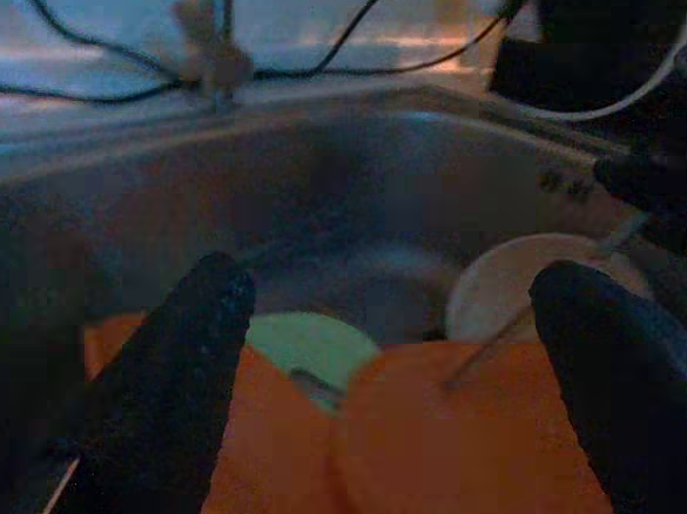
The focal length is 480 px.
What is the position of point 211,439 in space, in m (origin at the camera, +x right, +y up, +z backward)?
(-0.021, -0.029, -0.076)

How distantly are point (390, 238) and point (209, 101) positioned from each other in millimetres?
229

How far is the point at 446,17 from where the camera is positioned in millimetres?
598

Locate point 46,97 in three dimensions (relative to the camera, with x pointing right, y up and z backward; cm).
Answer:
(-21.5, 11.5, -34.6)

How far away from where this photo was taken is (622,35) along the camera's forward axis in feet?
1.366

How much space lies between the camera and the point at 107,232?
0.329 meters

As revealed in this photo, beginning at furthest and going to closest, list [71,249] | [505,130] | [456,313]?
[505,130]
[456,313]
[71,249]

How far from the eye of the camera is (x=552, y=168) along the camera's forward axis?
1.401ft

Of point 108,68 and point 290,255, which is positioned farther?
point 290,255

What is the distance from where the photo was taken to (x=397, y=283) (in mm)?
493

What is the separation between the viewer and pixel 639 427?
67 millimetres

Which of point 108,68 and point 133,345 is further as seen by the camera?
point 108,68

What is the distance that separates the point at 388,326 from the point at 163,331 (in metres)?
0.387

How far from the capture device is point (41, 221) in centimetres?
29.1

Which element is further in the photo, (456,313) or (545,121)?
(545,121)

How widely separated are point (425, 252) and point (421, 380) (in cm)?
24.8

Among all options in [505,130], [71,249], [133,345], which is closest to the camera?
[133,345]

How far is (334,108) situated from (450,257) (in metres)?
0.195

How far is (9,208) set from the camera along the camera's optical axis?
274mm

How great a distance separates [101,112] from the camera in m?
0.348

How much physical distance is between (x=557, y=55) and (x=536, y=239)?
0.662 ft

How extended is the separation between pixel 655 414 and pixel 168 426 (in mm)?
65

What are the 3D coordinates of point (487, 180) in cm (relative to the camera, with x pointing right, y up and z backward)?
(14.2, 7.5, -46.6)
